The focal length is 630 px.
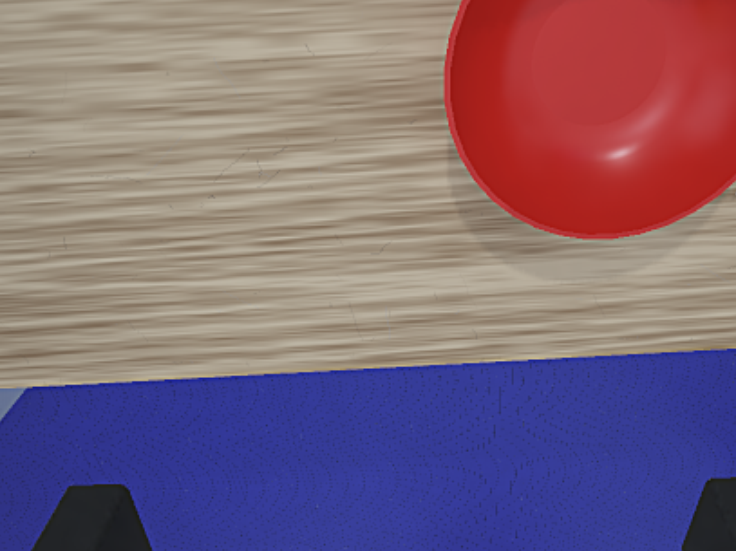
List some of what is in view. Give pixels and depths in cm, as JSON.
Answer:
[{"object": "bowl", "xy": [621, 82], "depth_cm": 32.5}]

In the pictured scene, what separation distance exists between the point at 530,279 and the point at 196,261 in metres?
0.215

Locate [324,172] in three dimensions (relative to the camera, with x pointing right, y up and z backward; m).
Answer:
(-0.024, 0.061, -0.374)

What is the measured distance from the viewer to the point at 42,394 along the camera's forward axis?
5.880 feet

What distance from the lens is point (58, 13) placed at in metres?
0.341

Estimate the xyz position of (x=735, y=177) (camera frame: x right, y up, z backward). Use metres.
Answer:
(0.188, 0.050, -0.300)

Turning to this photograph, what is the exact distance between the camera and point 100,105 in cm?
36.5

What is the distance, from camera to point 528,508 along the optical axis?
1915 mm

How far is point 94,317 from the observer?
444 millimetres

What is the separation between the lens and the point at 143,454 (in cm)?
189.1

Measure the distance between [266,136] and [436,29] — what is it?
0.369 ft

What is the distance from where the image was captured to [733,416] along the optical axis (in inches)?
65.24

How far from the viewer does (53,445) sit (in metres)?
1.895
